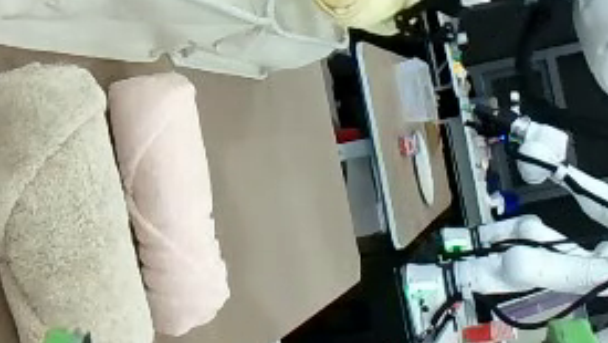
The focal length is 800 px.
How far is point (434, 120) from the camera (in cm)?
291.0
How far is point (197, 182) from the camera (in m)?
0.665
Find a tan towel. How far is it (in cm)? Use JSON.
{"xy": [58, 220], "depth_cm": 46.5}
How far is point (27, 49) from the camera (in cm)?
57.5
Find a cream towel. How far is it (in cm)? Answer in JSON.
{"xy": [169, 200], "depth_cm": 64.0}
